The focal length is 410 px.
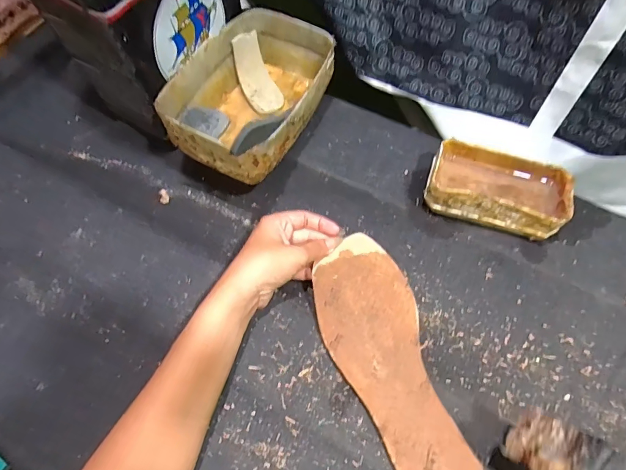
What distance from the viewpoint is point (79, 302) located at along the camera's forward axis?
0.380 metres

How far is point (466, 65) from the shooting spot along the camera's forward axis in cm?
48.6

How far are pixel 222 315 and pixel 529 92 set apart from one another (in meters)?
0.437

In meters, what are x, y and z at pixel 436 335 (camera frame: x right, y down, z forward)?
(0.117, 0.095, 0.387)

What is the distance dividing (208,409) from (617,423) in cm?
34.3

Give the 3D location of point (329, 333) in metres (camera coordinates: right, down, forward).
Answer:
(0.014, 0.084, 0.351)

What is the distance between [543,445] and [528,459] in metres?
0.013

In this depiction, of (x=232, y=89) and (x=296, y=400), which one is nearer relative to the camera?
(x=296, y=400)

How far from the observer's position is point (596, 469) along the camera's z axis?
0.241m

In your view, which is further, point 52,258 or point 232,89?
point 232,89

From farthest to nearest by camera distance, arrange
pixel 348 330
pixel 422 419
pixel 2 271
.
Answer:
pixel 2 271, pixel 348 330, pixel 422 419

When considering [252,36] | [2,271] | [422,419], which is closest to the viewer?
[422,419]

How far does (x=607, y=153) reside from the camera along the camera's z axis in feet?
1.600

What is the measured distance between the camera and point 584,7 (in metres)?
0.402

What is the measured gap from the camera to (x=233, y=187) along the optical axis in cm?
47.0

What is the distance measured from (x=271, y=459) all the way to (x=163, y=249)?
21.1cm

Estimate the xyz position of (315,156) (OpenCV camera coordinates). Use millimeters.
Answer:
(2, -84, 445)

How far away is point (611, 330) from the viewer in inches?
14.58

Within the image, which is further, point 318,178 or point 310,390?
point 318,178

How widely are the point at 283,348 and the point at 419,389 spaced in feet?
0.385

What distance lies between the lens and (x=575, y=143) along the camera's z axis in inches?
19.40

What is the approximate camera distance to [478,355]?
0.378m

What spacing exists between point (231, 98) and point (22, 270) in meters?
0.277
